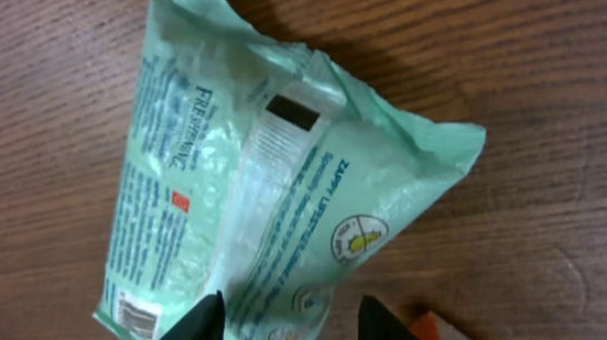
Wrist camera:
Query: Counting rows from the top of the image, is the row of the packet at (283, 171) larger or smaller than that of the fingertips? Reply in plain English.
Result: The row number is smaller for the packet at (283, 171).
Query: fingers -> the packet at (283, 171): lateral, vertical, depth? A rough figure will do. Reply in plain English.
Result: To bring the fingertips to the packet at (283, 171), the gripper must move 0cm to the left, 4cm up and 0cm back.
